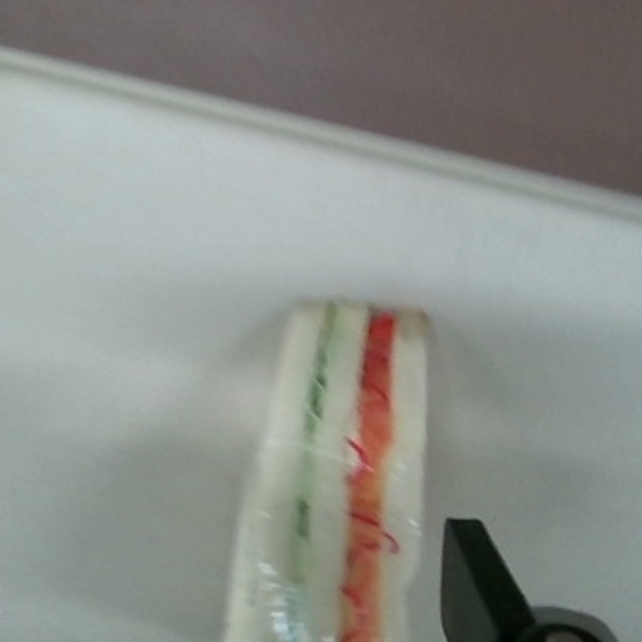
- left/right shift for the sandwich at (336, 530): right: 29 mm
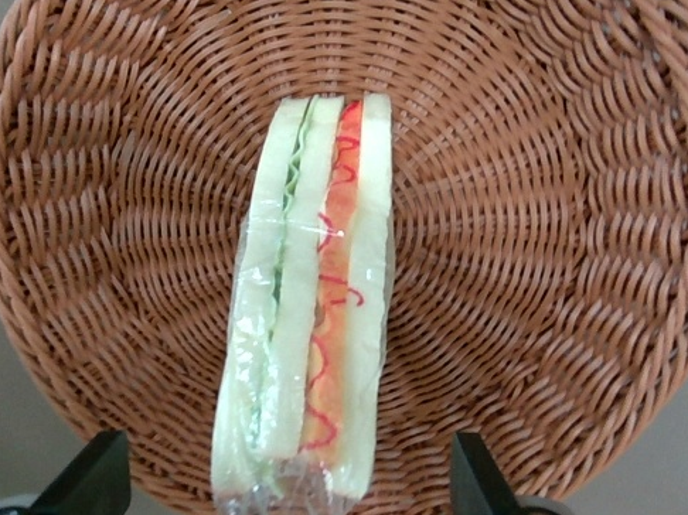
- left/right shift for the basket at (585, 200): right: 124 mm
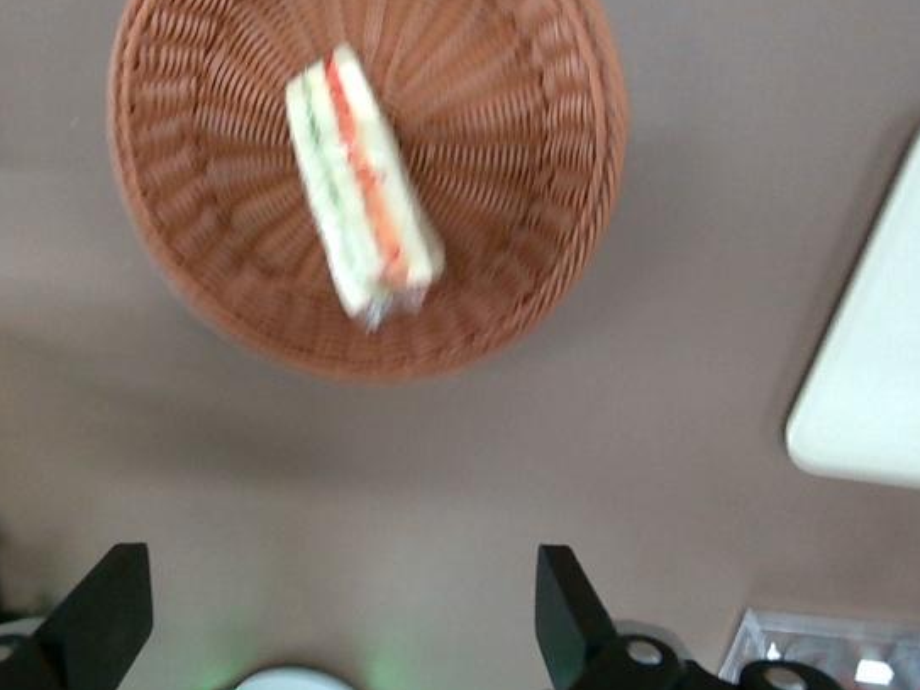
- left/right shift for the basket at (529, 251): right: 98 mm
